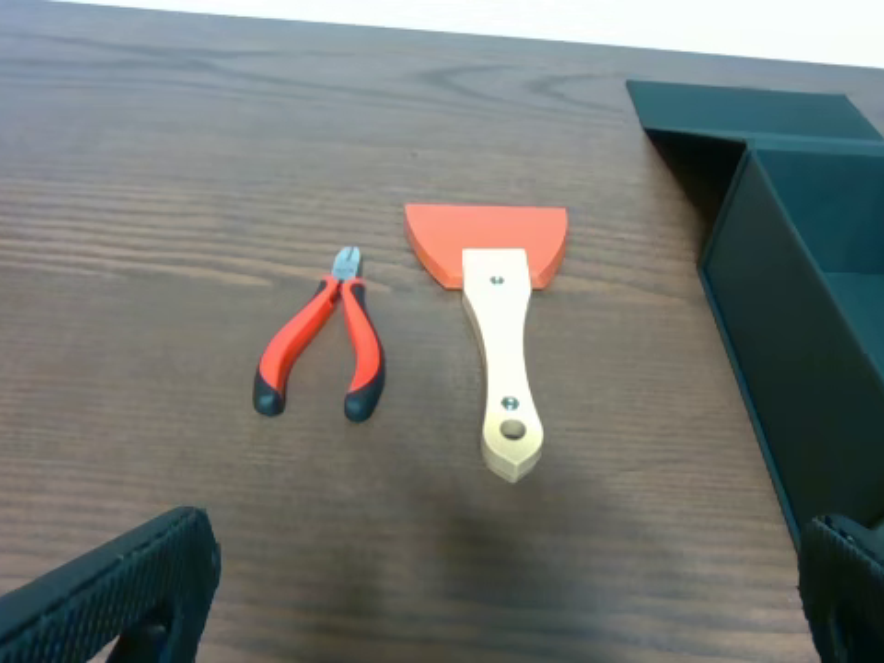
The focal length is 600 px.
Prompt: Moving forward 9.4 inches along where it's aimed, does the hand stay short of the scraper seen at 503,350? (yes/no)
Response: no

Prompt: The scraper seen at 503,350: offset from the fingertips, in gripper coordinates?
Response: left: 0.1 inches / down: 2.1 inches / forward: 6.6 inches

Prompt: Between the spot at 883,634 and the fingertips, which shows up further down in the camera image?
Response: the spot at 883,634

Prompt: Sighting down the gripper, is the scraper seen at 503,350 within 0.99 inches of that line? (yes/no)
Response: no

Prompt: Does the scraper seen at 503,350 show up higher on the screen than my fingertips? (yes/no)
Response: yes

